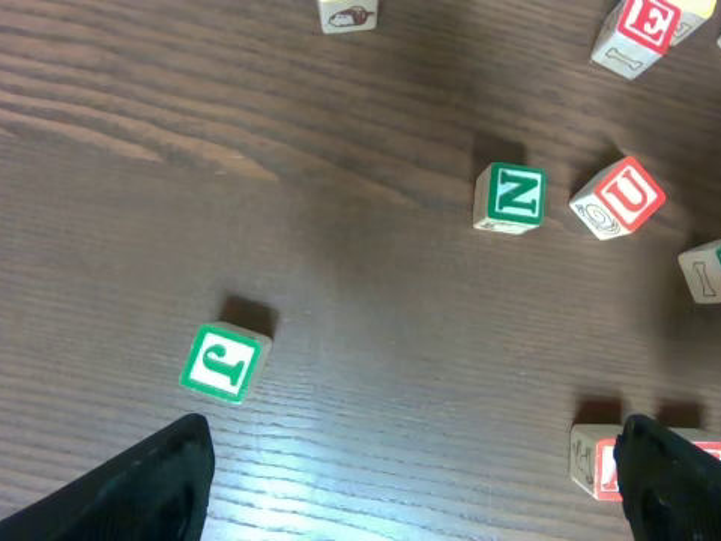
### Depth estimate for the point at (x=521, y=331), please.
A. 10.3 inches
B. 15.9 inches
A.

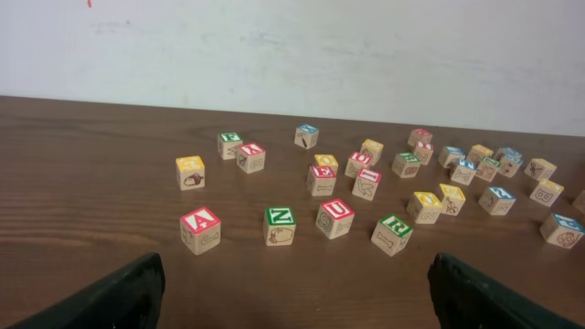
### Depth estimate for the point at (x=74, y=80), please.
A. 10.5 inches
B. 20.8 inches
B.

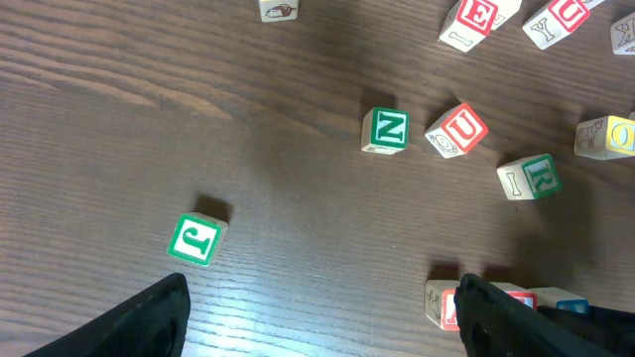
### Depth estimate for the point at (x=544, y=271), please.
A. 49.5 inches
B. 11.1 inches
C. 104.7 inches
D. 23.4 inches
B.

